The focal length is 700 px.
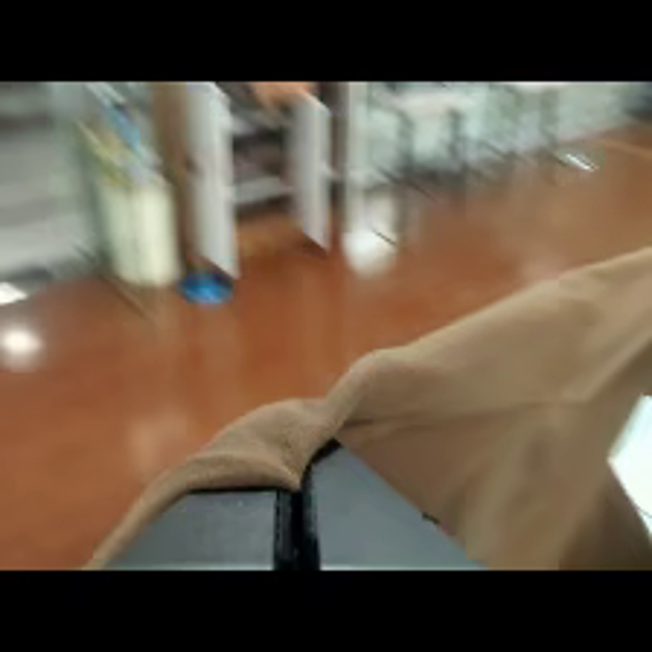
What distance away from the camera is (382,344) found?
2.75 meters
